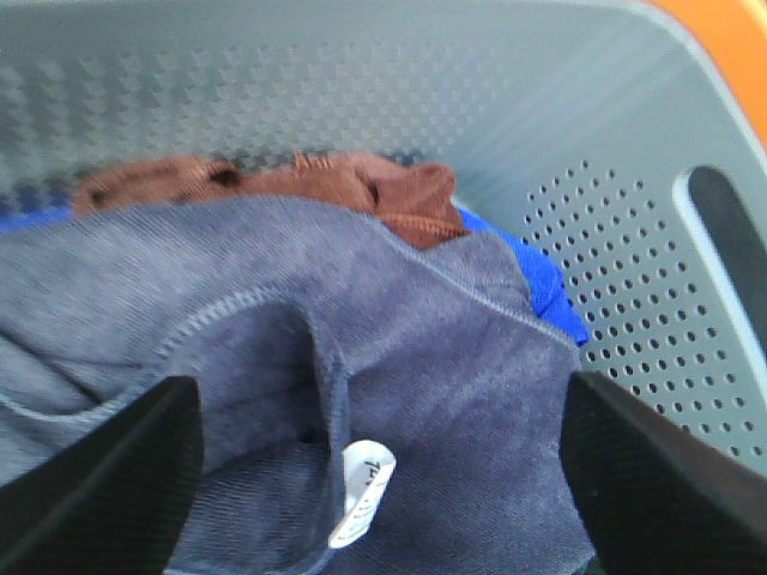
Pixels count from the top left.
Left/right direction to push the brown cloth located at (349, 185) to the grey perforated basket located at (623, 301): right.
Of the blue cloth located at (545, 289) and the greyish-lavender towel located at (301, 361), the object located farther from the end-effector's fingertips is the blue cloth.
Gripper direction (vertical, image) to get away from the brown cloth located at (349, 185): down.
